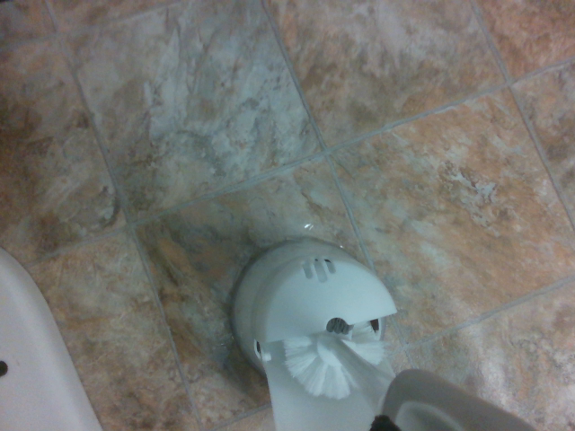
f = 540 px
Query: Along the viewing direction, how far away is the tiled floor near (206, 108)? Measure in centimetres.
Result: About 46.9cm.
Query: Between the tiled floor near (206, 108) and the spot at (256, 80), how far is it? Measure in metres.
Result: About 0.051m.
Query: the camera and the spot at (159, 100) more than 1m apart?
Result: No.
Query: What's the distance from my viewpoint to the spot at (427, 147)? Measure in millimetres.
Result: About 488mm.
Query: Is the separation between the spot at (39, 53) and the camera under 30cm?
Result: No.
